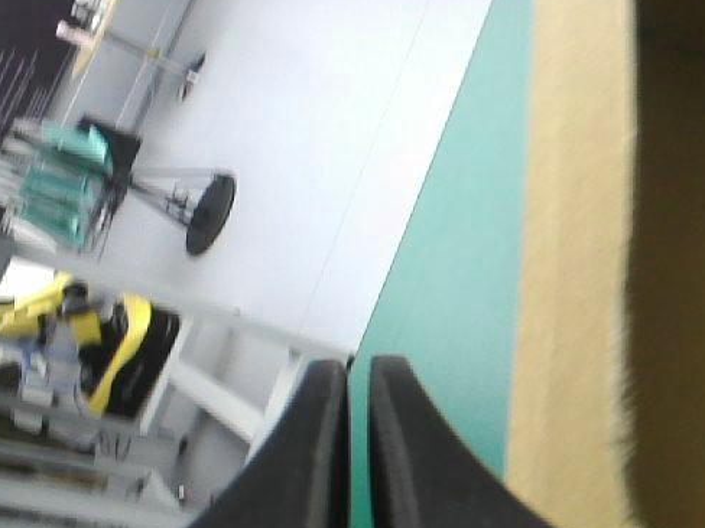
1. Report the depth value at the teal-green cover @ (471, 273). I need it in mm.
~556 mm
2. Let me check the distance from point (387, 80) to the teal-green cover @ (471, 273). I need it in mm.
~2205 mm
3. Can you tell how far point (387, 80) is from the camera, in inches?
~104.2 in
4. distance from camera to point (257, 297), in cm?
~278.8 cm
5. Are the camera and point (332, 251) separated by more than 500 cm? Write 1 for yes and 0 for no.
0
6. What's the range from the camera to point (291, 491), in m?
~0.079 m
